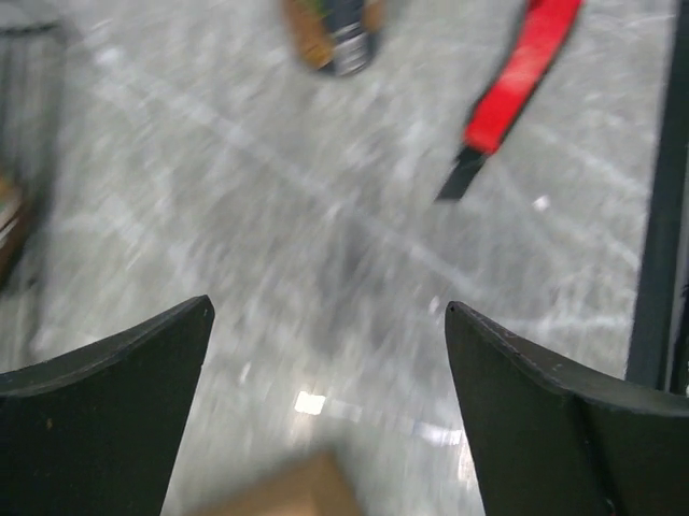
[request] distance left right from fingers to the express box at (312, 489)?
[reply] Close to 1 centimeter left.
[request] For this image, determine the depth of the express box at (312, 489).
[reply] 22 centimeters or so.
